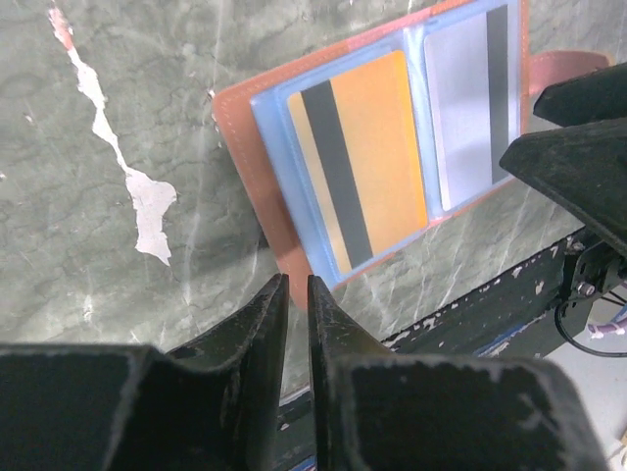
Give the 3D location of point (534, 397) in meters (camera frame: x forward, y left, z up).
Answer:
(0.032, -0.019, -0.014)

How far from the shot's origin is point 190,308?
164 mm

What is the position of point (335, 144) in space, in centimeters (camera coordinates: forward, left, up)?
(15.4, -0.9, 3.7)

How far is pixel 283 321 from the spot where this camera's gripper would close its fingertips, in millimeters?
27

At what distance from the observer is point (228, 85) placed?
0.14 m

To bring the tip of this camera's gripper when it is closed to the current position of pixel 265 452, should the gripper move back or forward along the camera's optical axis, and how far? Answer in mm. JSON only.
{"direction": "back", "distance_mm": 59}

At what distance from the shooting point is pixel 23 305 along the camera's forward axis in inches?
5.22

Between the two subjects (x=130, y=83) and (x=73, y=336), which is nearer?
(x=130, y=83)

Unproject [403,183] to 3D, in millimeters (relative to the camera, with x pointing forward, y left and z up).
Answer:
(178, -42, 25)

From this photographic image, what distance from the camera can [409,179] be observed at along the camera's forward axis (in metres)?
0.18

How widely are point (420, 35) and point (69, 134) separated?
13.7cm

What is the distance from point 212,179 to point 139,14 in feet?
0.19

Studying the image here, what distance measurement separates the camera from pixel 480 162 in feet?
0.65

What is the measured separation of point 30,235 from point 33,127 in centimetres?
3.6

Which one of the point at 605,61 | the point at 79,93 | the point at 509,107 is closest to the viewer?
the point at 79,93

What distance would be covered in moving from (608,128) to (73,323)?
195mm

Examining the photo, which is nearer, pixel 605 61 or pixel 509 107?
pixel 509 107

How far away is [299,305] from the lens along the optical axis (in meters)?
0.19

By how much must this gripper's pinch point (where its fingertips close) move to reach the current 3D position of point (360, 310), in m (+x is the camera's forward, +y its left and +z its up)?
(0.064, -0.025, -0.021)

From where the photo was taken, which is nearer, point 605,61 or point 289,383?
point 289,383

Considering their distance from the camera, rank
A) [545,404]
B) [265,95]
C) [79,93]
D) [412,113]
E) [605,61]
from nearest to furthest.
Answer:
[545,404]
[79,93]
[265,95]
[412,113]
[605,61]

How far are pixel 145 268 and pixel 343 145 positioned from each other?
0.300 ft

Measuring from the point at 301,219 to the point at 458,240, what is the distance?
117 mm

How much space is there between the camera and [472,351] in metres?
0.29

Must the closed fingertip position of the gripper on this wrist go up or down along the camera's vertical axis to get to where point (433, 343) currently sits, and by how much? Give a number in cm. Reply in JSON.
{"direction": "down", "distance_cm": 5.3}

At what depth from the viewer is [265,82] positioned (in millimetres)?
141

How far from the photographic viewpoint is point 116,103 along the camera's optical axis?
123 mm
